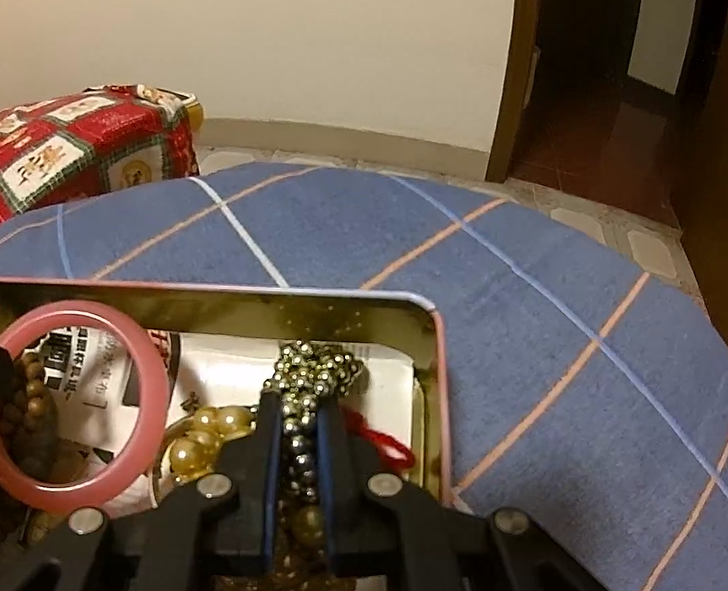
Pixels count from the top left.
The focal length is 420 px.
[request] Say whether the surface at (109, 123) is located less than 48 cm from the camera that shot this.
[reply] Yes.
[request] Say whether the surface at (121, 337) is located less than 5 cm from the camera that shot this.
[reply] No.
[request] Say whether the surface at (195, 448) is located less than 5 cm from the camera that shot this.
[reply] No.
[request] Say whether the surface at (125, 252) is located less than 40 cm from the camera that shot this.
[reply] Yes.
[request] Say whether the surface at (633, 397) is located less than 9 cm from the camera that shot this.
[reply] No.
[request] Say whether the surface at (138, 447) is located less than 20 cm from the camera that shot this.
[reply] Yes.
